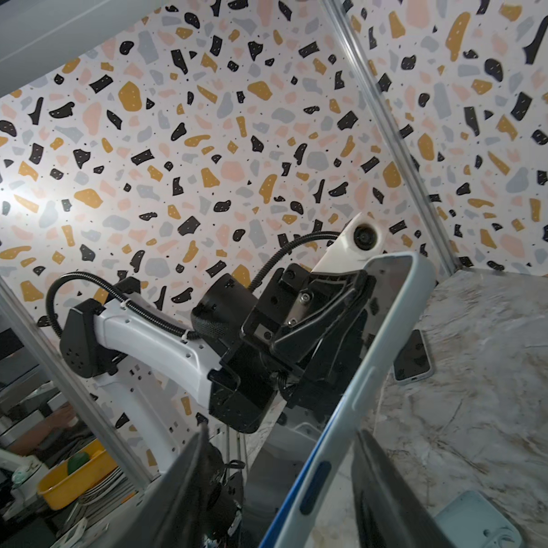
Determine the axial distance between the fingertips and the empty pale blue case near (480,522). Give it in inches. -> It's 5.0 inches.
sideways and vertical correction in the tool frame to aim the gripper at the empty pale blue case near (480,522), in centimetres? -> Move 22.8 centimetres to the right and 30.8 centimetres down.
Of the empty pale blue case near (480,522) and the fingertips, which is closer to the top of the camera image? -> The fingertips are nearer the top of the camera image than the empty pale blue case near (480,522).
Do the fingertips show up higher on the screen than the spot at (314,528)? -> Yes.
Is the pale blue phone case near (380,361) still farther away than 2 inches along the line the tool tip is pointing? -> no
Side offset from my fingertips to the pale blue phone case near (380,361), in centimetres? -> Estimate: 4.0 centimetres to the right.
